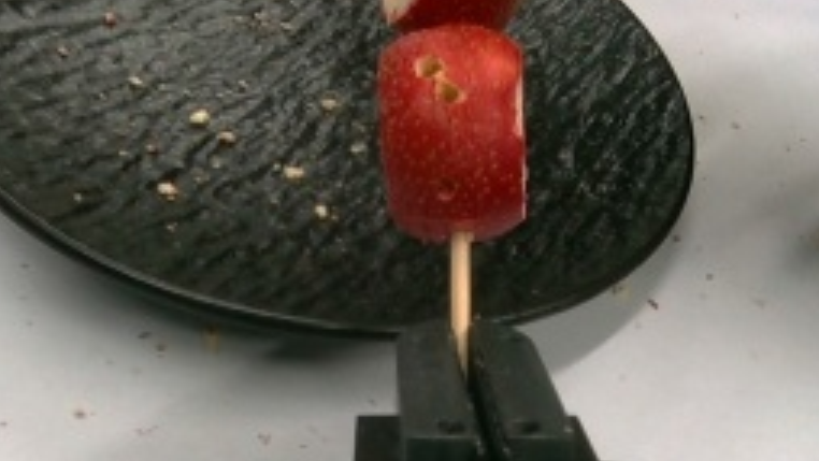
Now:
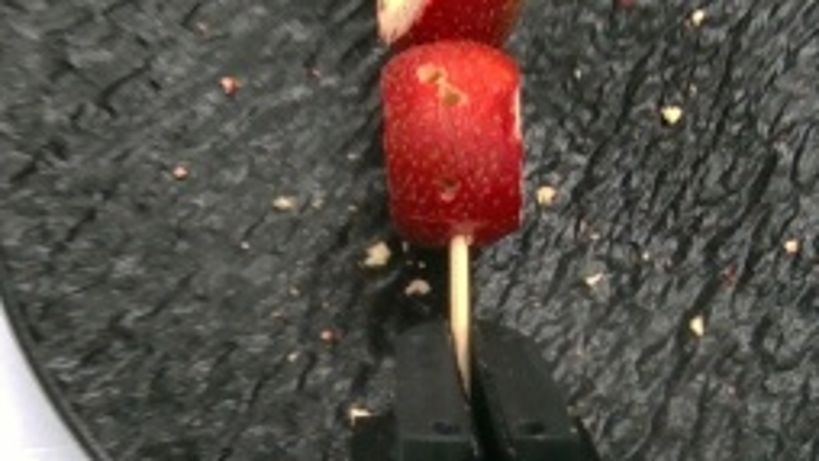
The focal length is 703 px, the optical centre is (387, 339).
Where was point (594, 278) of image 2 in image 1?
[359, 150]
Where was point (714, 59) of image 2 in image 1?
hidden
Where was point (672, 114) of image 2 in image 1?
hidden
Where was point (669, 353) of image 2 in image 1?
hidden
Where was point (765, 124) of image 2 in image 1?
hidden
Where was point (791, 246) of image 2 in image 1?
hidden
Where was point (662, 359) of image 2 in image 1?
hidden
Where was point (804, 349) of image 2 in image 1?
hidden
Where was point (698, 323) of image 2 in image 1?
hidden
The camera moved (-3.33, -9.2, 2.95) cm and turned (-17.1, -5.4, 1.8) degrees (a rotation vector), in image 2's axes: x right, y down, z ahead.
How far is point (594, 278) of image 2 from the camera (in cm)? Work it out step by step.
In image 1: (359, 150)
Lens distortion: small
Without the rotation = (359, 150) rotated by (17.1, 5.4, -1.8) degrees = (416, -103)
Shift in y = -103 − 278 = -381 px
Pixels from centre = -103 − 339 = -442 px
Depth = (focal length × move down − pixels from centre × move ahead) / shift = (703 × (-9.2) − (-442) × 2.95) / (-381) = (-6467.6 − (-1303.9)) / (-381) = -5163.7 / (-381) = 13.6 cm
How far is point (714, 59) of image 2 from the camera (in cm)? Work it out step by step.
In image 1: hidden, so can't triangulate
Estimated depth ≈ 15.3 cm
